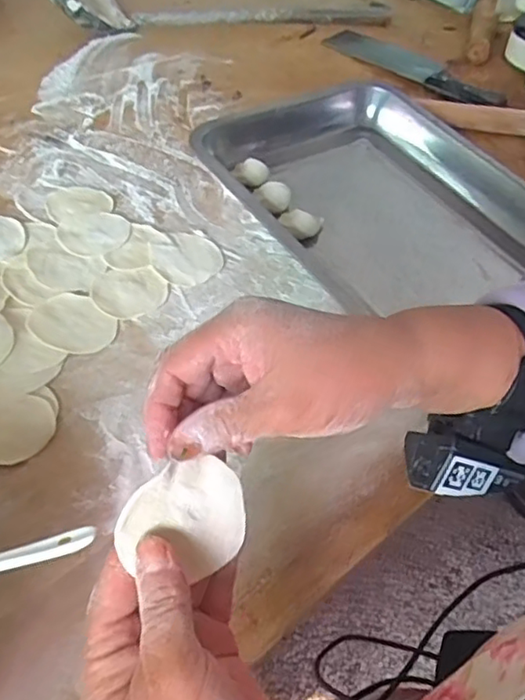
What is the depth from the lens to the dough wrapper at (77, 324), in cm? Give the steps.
Edges: (26, 324), (117, 324)
Actual size across the line of sight ~ 7.0 cm
Apparent size = 117 - 26 = 91 px
Focal length ~ 610 px
Distance from the camera = focal length * actual size / apparent size = 610 * 7.0 / 91 = 46.9 cm
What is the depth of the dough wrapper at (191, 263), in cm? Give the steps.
Edges: (150, 259), (224, 259)
Actual size across the line of sight ~ 6.5 cm
Apparent size = 224 - 150 = 74 px
Distance from the camera = focal length * actual size / apparent size = 610 * 6.5 / 74 = 53.6 cm
